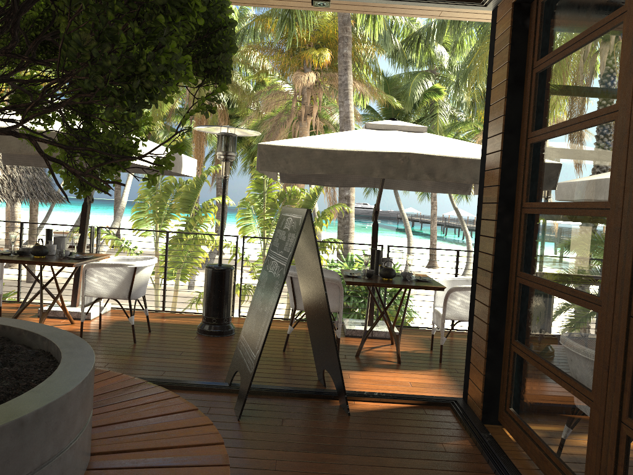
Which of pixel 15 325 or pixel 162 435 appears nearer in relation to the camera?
pixel 162 435

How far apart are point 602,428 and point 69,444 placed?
2.18m

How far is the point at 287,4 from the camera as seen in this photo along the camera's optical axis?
431cm

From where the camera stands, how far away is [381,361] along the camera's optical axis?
5126 millimetres

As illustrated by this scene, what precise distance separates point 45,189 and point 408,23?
15.5 m

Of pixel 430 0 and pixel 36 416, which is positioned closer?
pixel 36 416

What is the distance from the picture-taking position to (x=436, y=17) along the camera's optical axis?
4.38m

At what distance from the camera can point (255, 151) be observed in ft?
107

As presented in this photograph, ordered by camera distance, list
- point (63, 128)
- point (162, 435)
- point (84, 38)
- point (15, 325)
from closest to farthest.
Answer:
1. point (84, 38)
2. point (162, 435)
3. point (15, 325)
4. point (63, 128)

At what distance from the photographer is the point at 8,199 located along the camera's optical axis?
53.2ft

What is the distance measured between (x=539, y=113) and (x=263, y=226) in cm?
952

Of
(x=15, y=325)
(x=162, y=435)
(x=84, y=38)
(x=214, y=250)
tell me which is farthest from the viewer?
(x=214, y=250)

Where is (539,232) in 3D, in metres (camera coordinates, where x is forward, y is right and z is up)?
(3.31, 1.35, -0.04)

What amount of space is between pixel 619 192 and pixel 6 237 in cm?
3320

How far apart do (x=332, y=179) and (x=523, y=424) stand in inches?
155

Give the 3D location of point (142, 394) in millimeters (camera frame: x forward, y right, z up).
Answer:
(2452, -779, -751)

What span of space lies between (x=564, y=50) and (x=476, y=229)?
143 cm

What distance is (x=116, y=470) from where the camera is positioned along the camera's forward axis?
1766 millimetres

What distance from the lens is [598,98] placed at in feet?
8.90

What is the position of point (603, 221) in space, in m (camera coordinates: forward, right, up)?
(2.59, 1.36, 0.03)

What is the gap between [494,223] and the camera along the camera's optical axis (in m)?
3.71

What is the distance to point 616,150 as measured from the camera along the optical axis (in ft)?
8.11
